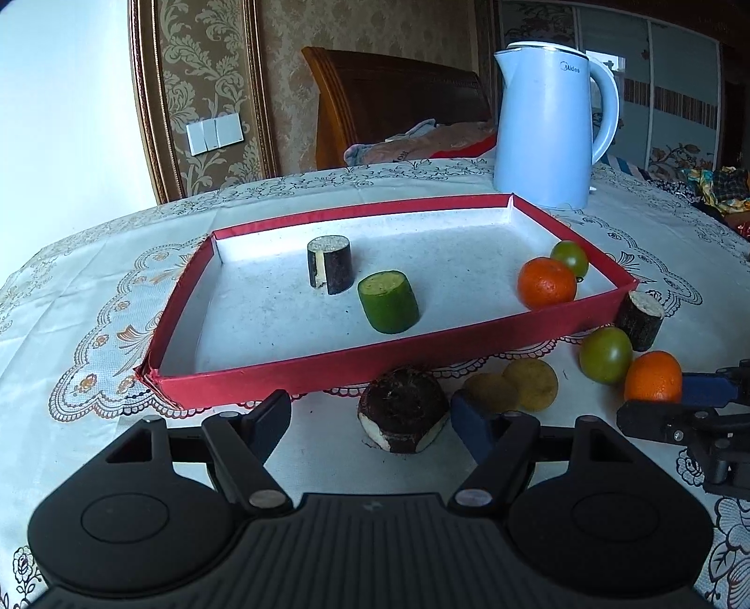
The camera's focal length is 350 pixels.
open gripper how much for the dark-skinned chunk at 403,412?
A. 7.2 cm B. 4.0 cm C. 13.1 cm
B.
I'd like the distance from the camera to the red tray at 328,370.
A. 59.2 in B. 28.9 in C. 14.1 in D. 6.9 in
D.
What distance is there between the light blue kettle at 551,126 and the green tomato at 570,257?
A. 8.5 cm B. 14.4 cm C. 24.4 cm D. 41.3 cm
C.
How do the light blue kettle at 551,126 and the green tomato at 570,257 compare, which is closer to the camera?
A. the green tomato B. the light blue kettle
A.
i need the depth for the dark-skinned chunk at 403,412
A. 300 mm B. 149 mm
B.
